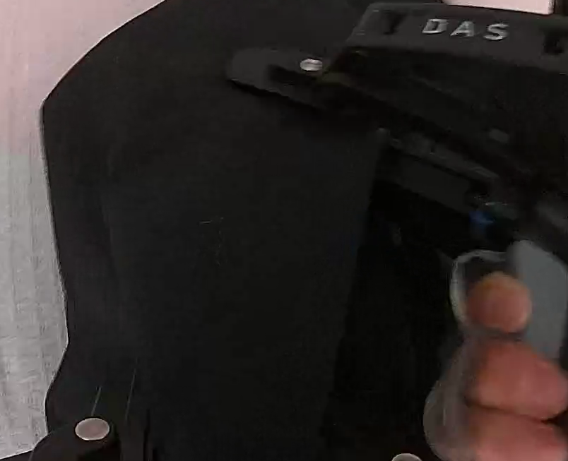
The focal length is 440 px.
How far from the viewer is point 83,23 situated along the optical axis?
226 mm

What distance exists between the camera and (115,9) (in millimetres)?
242

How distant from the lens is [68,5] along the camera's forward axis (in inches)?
8.78

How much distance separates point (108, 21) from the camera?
0.237 meters
